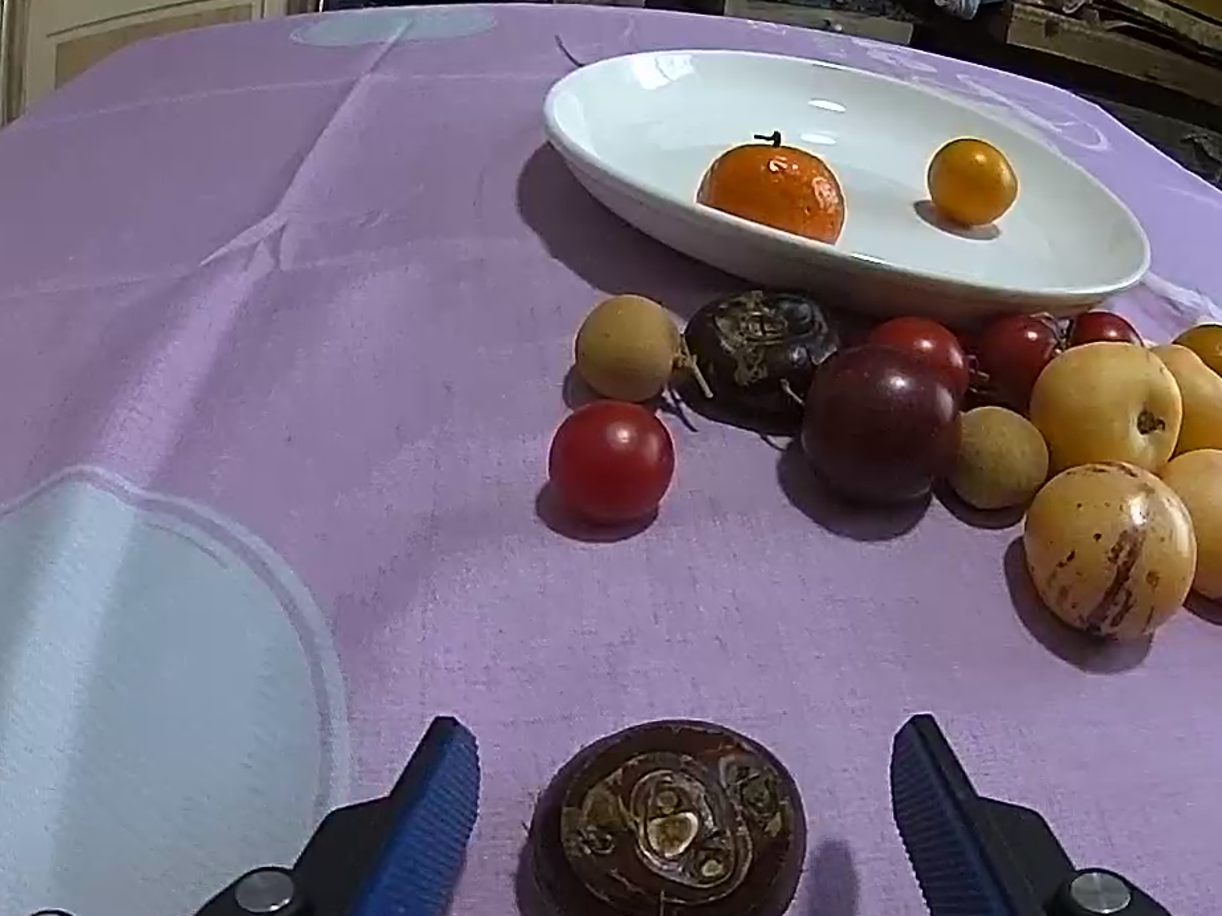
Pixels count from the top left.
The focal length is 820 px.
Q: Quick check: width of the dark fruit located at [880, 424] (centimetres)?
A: 3.7 centimetres
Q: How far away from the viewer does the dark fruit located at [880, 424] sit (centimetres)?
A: 18.1 centimetres
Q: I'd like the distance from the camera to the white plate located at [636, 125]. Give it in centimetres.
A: 33.5 centimetres
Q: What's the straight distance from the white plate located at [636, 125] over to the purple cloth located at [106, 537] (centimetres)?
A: 27.8 centimetres
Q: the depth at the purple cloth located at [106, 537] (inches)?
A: 6.2 inches
